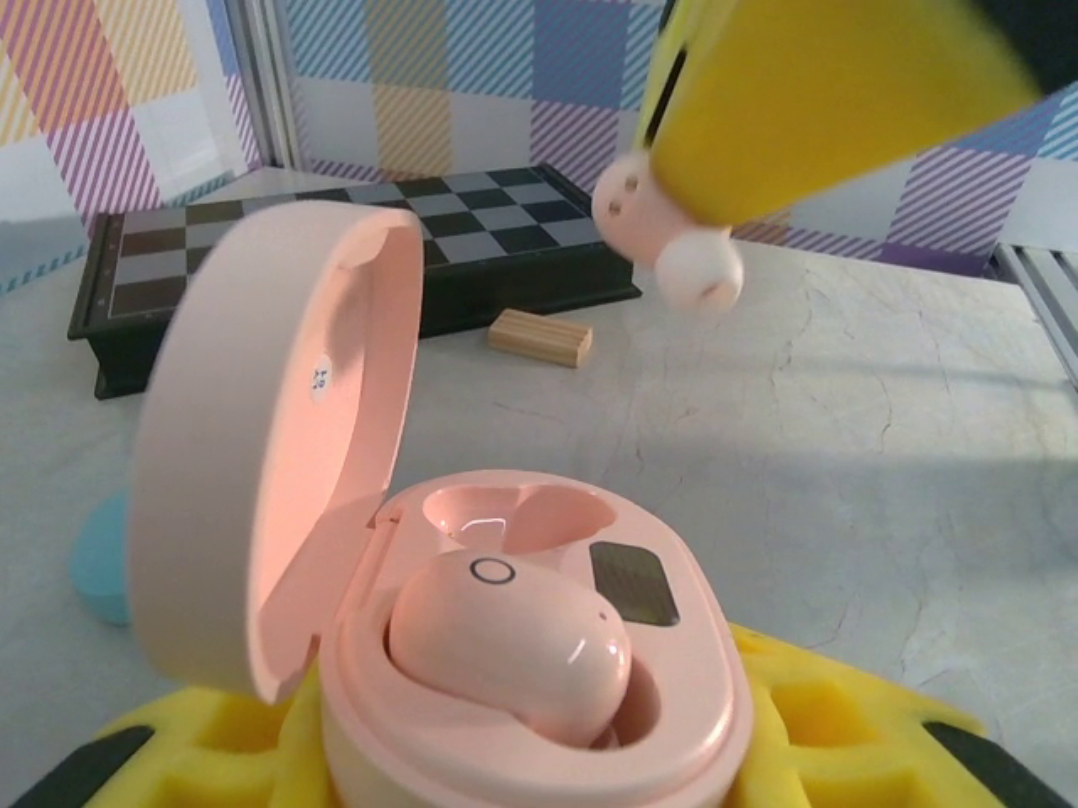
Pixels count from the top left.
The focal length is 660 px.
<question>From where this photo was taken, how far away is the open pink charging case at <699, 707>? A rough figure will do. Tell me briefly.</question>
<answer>Depth: 2 inches.</answer>
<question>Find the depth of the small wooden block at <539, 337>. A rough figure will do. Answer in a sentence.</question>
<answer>The camera is 16 inches from the small wooden block at <539, 337>.</answer>
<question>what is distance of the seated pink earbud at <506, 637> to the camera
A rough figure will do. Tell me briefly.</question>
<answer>2 inches from the camera.</answer>
